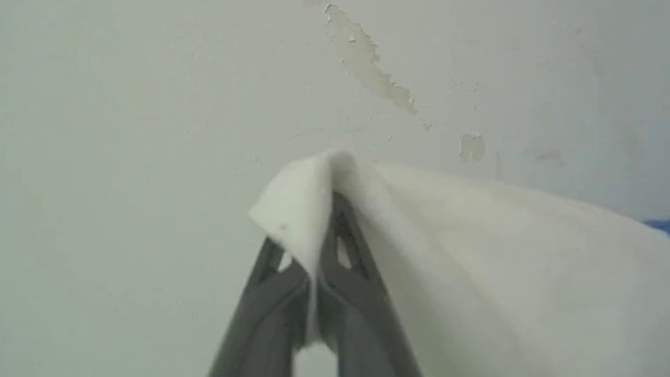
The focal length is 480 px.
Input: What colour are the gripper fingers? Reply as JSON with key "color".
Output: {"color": "dark grey"}
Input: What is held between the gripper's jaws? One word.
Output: Cloth
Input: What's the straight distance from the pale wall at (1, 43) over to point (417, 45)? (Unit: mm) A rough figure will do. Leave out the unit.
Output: 208
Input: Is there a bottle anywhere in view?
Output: No, no bottle visible.
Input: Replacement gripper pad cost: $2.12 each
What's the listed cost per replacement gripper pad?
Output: $2.12 each
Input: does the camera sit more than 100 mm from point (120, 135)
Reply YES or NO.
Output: YES
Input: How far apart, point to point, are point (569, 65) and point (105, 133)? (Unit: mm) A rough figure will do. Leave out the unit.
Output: 264
